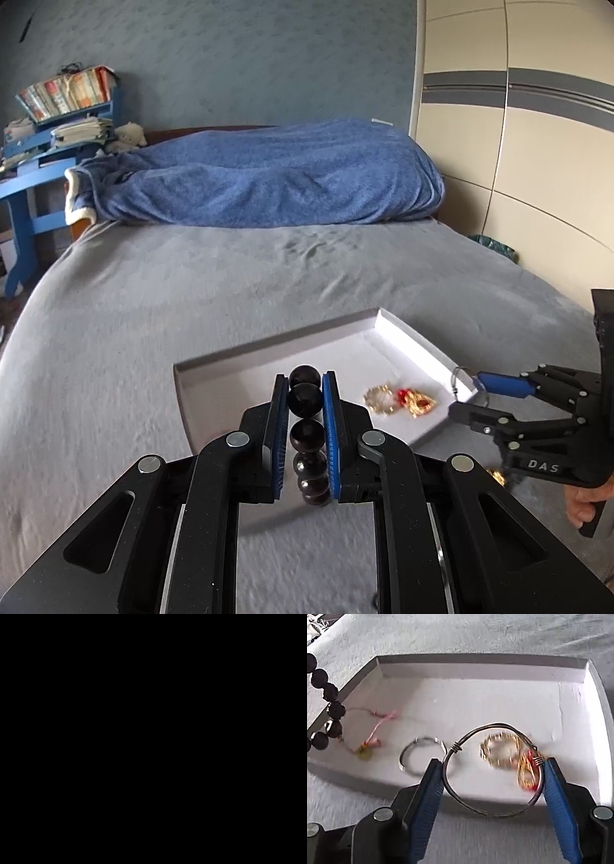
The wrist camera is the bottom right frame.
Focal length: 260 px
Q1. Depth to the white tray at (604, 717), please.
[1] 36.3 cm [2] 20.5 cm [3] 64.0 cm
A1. [2]

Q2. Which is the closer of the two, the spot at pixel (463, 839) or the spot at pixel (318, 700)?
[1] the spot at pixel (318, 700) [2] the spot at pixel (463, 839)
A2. [2]

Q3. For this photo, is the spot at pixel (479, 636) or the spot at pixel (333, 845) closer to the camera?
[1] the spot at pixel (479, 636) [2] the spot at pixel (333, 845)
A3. [2]

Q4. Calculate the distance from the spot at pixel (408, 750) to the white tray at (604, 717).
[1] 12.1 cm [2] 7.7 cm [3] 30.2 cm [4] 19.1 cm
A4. [4]

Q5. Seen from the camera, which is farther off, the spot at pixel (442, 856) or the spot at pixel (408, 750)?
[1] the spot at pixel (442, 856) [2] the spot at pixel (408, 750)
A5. [2]

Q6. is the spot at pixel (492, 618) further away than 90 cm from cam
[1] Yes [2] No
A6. [2]

